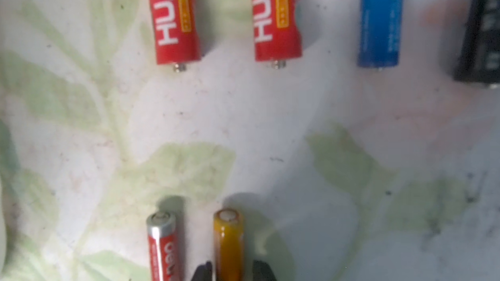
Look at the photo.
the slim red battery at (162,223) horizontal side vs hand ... left
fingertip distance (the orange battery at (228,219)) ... 2.0 centimetres
